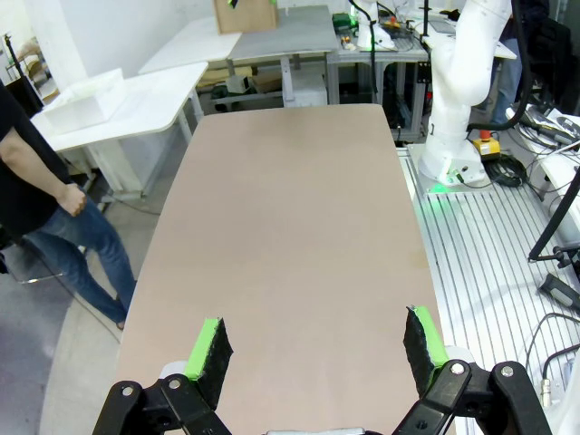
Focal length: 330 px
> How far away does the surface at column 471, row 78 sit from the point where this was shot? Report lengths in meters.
About 0.623 m.
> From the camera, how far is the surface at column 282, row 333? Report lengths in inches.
About 21.6 in.
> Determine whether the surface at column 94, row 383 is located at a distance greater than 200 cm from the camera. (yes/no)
No.
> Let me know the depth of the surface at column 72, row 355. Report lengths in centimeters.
About 148.8 cm.
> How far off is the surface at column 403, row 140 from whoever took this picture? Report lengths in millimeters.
About 2204 mm.
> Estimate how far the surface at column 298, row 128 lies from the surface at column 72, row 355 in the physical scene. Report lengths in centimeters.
About 174.4 cm.
